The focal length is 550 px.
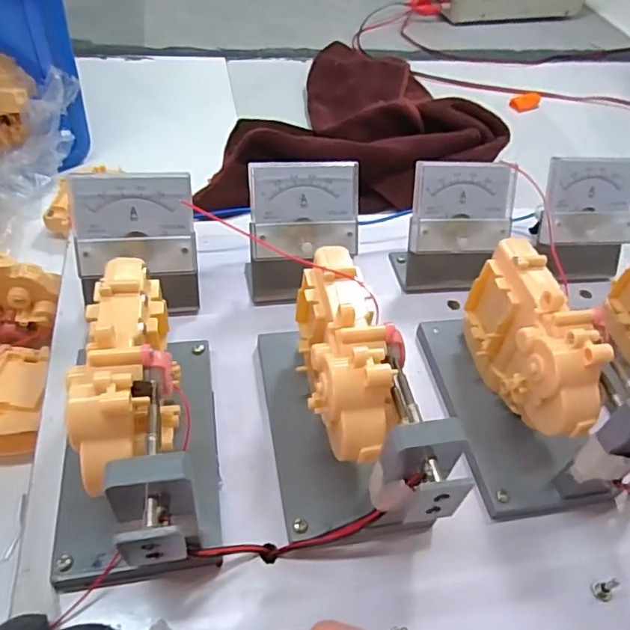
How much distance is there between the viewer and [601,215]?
37.3 centimetres

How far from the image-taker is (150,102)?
0.626 metres

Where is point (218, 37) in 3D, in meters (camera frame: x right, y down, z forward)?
(-0.136, -0.393, 0.779)

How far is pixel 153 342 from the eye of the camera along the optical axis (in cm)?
23.3

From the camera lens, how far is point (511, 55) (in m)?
0.826

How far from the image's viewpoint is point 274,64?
723 millimetres

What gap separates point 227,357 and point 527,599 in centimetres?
19.0

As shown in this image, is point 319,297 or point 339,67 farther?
point 339,67

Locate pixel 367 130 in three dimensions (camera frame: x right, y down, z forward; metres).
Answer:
(0.051, -0.180, 0.535)

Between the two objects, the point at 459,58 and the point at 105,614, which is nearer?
the point at 105,614

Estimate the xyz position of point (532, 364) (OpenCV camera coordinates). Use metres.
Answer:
(0.099, 0.023, 0.251)

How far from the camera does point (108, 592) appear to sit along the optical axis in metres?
0.231

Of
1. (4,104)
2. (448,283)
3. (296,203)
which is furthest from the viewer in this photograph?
(4,104)

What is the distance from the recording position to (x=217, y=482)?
0.262 metres

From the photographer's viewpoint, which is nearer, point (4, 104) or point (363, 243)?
point (363, 243)

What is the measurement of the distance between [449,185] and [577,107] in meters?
0.504

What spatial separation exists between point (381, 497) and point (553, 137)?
23.74 inches

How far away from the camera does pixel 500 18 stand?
0.906m

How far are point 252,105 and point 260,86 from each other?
1.74 inches

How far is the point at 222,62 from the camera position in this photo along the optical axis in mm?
720

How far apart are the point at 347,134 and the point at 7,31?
12.91 inches

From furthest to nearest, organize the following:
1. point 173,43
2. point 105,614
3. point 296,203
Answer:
point 173,43 → point 296,203 → point 105,614

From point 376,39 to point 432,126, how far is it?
1.213 feet
